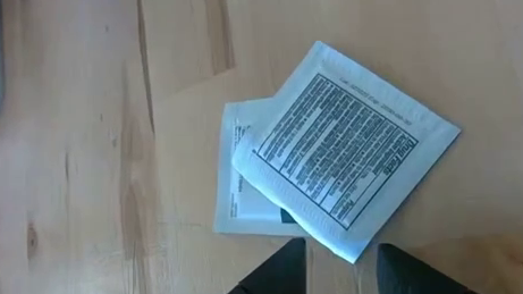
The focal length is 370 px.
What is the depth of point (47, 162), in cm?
18.1
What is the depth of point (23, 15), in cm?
20.4
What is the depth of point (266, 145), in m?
0.127
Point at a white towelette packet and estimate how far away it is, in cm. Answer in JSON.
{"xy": [344, 147], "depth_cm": 11.7}
